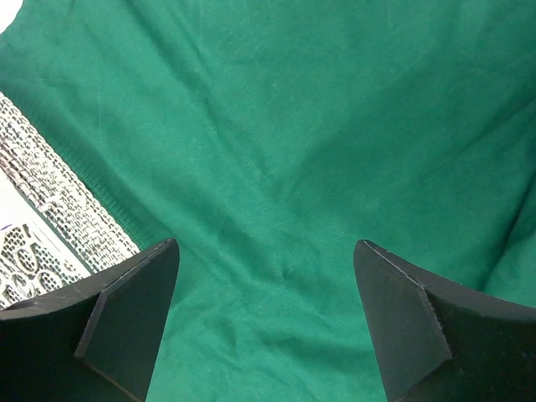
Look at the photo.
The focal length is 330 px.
The cloth at pixel (269, 133) is at a depth of 0.23 m.
